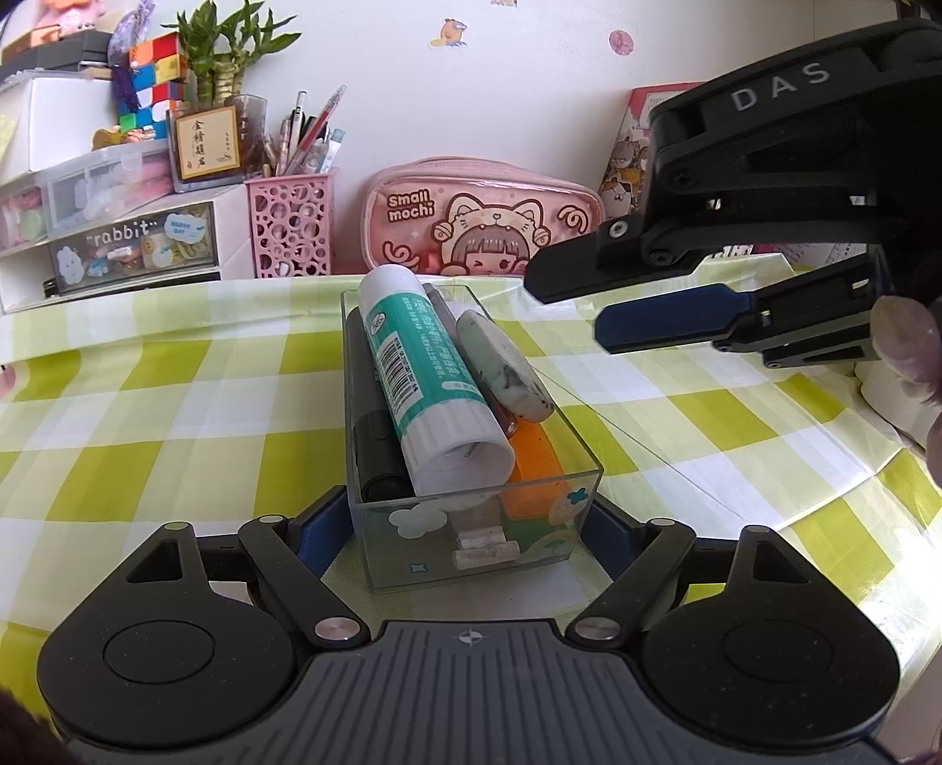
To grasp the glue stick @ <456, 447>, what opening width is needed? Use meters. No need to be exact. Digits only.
0.03
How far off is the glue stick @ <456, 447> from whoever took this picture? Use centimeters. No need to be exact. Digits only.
11
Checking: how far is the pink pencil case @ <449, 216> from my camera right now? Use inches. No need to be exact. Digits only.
14
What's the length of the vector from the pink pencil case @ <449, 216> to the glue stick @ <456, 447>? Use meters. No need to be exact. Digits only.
0.28
